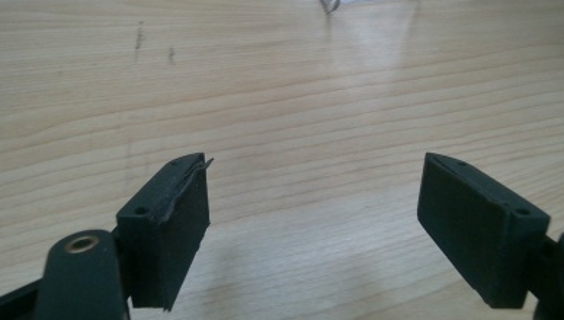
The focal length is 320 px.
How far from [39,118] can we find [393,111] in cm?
19.3

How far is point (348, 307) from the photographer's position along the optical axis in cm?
12.5

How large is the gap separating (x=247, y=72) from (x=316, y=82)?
42mm

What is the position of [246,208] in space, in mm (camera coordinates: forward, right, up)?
(146, -16, -22)

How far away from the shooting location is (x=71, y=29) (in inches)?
8.10

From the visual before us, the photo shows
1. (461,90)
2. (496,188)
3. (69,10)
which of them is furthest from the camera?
(69,10)

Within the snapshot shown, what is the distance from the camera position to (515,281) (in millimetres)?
69

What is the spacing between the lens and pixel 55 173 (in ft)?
0.492

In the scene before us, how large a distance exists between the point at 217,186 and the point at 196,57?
0.302ft

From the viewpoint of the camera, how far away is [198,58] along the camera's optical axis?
195mm

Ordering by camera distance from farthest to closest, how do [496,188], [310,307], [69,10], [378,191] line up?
1. [69,10]
2. [378,191]
3. [310,307]
4. [496,188]

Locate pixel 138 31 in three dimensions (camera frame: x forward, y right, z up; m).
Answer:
(0.207, -0.095, 0.086)

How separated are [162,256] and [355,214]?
0.325 feet

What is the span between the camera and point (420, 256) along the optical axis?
13.6 cm

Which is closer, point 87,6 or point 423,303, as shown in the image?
point 423,303

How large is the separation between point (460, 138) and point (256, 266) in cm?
12.7

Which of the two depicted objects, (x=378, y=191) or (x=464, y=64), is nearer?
(x=378, y=191)

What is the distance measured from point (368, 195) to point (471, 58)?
0.131 m

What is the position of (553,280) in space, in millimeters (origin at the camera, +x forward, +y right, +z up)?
(62, 53, -23)

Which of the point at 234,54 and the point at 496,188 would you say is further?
the point at 234,54

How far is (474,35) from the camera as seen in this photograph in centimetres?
22.0

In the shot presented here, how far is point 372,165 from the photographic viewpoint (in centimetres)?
16.0

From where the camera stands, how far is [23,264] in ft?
0.421
